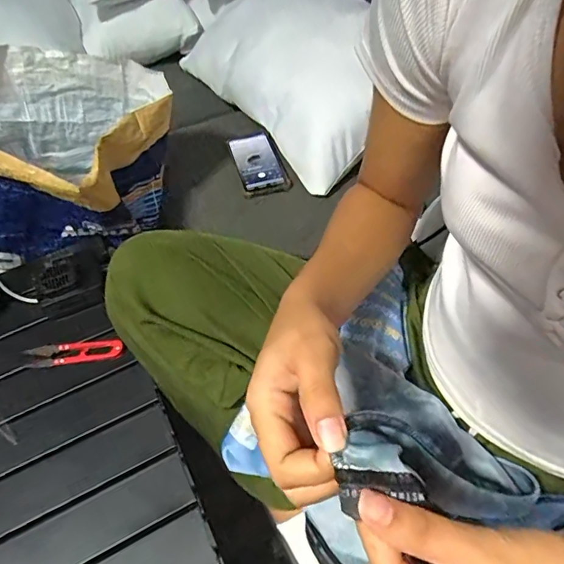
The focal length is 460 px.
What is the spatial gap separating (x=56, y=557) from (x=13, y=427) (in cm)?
14.8

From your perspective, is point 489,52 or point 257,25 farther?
point 257,25

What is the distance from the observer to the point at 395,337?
0.44m

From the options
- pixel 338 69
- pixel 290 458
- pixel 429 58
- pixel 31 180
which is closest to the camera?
pixel 290 458

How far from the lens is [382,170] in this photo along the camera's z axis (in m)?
0.39

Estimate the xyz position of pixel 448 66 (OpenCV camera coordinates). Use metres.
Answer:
(0.091, -0.118, 0.251)

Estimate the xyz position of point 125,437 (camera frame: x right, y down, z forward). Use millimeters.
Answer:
(-164, 162, 478)

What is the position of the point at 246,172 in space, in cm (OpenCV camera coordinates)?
(-6.0, -18.3, 76.9)

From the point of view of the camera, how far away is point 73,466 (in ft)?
1.51

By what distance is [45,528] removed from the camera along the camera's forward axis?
424 mm

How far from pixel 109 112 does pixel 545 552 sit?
2.470 feet

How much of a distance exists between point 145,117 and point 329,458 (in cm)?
54.1

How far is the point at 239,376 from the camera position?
1.450ft

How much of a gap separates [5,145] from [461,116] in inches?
27.05

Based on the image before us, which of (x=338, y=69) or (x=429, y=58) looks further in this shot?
(x=338, y=69)

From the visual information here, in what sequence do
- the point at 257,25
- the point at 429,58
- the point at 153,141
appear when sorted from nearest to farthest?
the point at 429,58, the point at 153,141, the point at 257,25

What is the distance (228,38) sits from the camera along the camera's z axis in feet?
2.77

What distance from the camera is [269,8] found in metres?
0.84

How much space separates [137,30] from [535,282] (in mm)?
999

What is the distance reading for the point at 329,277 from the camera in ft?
1.11

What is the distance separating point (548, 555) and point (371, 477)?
73mm

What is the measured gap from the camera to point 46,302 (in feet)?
1.80

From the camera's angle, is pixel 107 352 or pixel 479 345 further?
pixel 107 352
